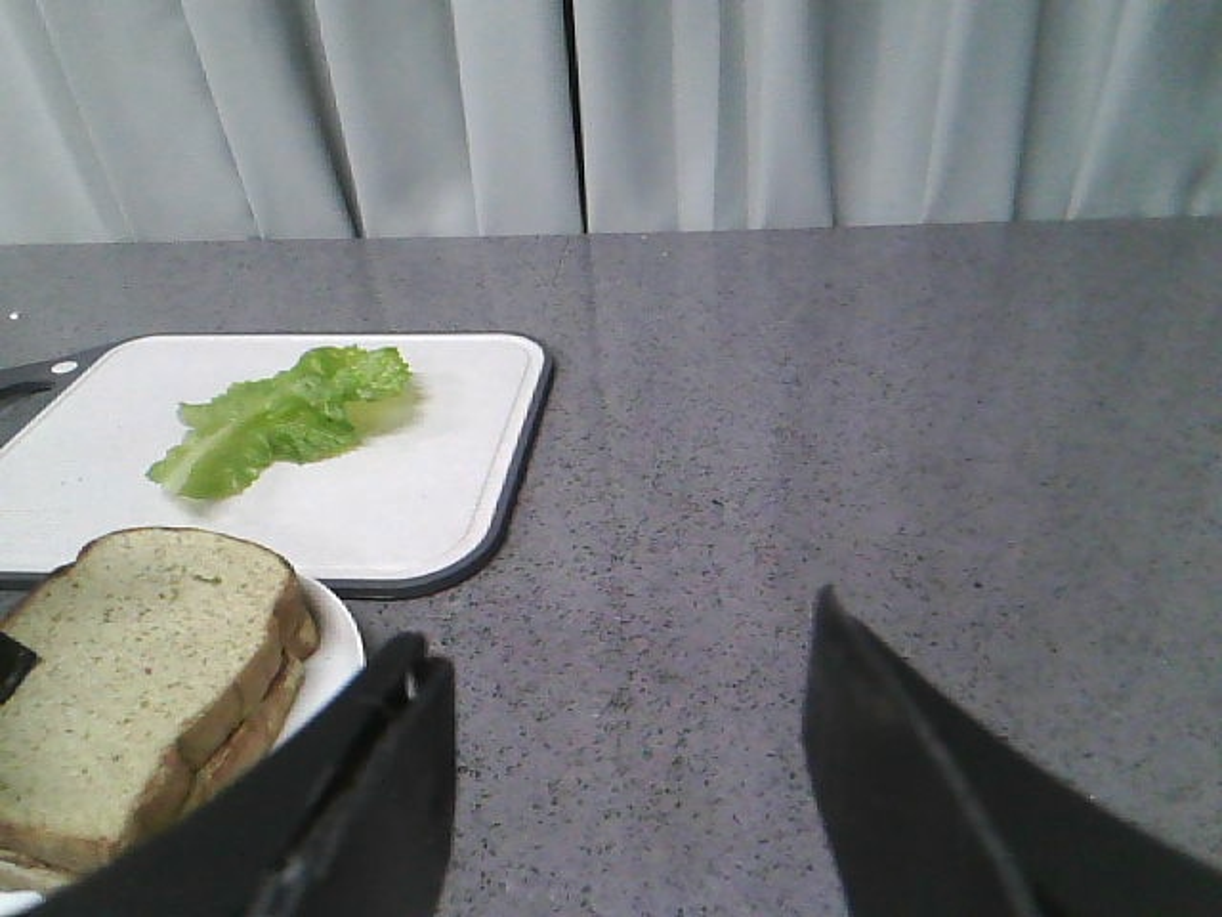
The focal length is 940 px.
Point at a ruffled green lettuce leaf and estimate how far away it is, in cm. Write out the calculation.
Pixel: (285, 415)
Endpoints: (148, 476), (408, 368)
Size in pixels = √((408 - 148)² + (476 - 368)²) = 282 px
Physical size ≈ 14.9 cm
Depth = focal length · physical size / size in pixels = 940 · 14.9 / 282 = 49.7 cm
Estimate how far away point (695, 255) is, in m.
0.733
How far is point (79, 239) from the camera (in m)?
0.831
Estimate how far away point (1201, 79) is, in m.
0.675
